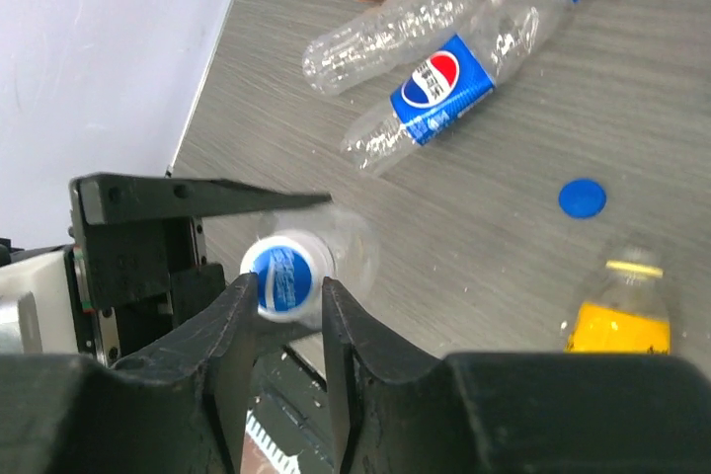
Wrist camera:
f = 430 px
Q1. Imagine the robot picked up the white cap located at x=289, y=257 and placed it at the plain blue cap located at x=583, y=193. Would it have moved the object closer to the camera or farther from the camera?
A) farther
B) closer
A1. A) farther

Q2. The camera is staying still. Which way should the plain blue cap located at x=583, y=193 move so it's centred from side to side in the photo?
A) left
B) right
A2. A) left

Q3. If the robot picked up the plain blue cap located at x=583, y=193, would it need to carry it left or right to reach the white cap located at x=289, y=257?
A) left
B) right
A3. A) left

